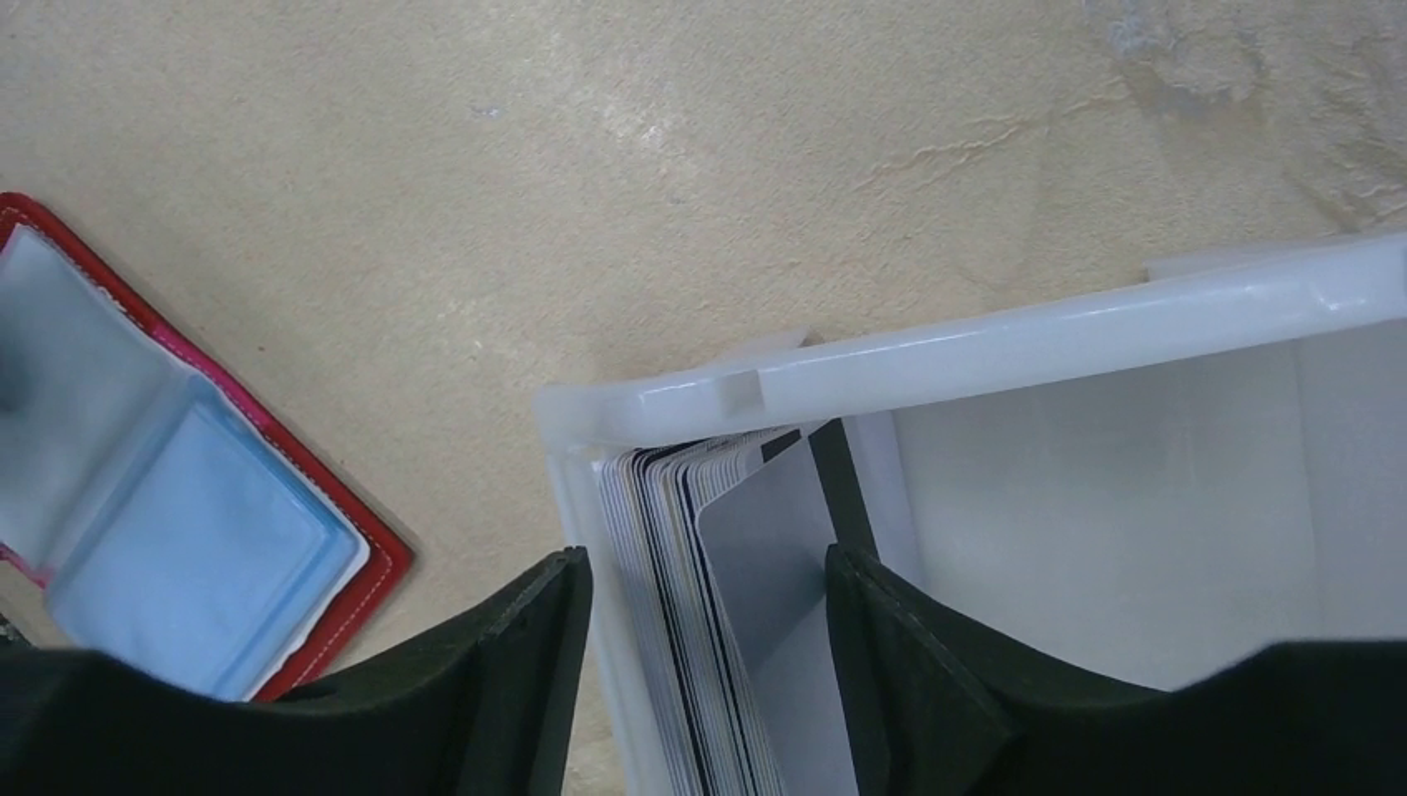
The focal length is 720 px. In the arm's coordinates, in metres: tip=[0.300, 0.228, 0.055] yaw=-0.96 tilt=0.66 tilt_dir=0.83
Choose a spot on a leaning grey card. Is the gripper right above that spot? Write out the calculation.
Leaning grey card: pixel (765, 566)
Where the gripper would land: (707, 535)
Gap right in the picture: about 0.012 m
Gap up in the picture: about 0.000 m
Picture right, in the arm's axes = (cos(yaw), sin(yaw)) = (cos(-0.96), sin(-0.96)) = (0.574, -0.819)
Picture up, in the arm's axes = (-sin(yaw), cos(yaw)) = (0.819, 0.574)
Move = gap right * picture right + gap up * picture up = 0.012 * (0.574, -0.819) + 0.000 * (0.819, 0.574) = (0.007, -0.010) m
Target = tip + move = (0.300, 0.228) + (0.007, -0.010) = (0.307, 0.218) m
Length of the move = sqrt(0.007^2 + (-0.010)^2) = 0.012 m
Lined up (within 0.02 m)? 0.012 < 0.02, so yes
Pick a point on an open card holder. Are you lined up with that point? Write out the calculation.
Open card holder: pixel (168, 549)
Where the gripper would land: (707, 535)
Gap right in the picture: about -0.166 m
Gap up in the picture: about -0.026 m
Picture right, in the arm's axes = (cos(yaw), sin(yaw)) = (cos(-0.96), sin(-0.96)) = (0.574, -0.819)
Picture up, in the arm's axes = (-sin(yaw), cos(yaw)) = (0.819, 0.574)
Move = gap right * picture right + gap up * picture up = -0.166 * (0.574, -0.819) + (-0.026) * (0.819, 0.574) = (-0.117, 0.121) m
Target = tip + move = (0.300, 0.228) + (-0.117, 0.121) = (0.183, 0.349) m
Length of the move = sqrt((-0.117)^2 + 0.121^2) = 0.168 m
Lined up (within 0.02 m)? 0.168 >= 0.02, so no
